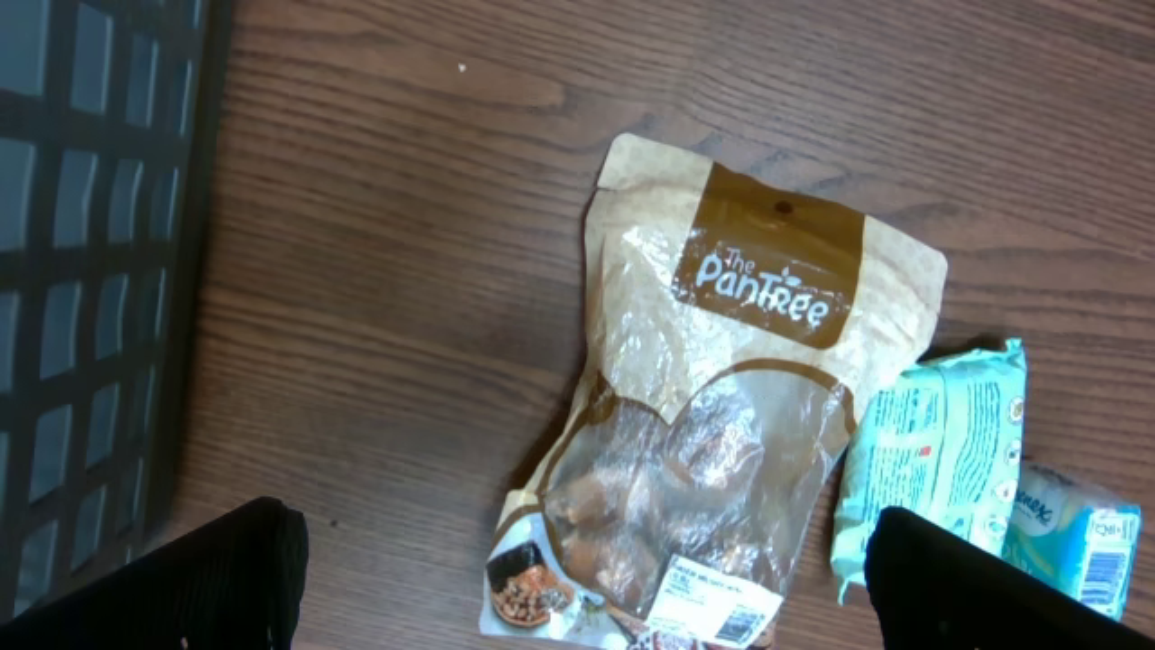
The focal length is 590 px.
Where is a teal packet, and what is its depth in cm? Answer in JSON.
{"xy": [935, 445], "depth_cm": 25.4}
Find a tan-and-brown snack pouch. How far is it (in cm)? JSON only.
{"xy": [764, 297], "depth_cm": 23.2}
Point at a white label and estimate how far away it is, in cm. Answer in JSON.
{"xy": [711, 607], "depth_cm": 24.8}
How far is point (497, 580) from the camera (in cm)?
25.2
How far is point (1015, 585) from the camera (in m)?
0.067
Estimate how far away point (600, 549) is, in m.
0.249
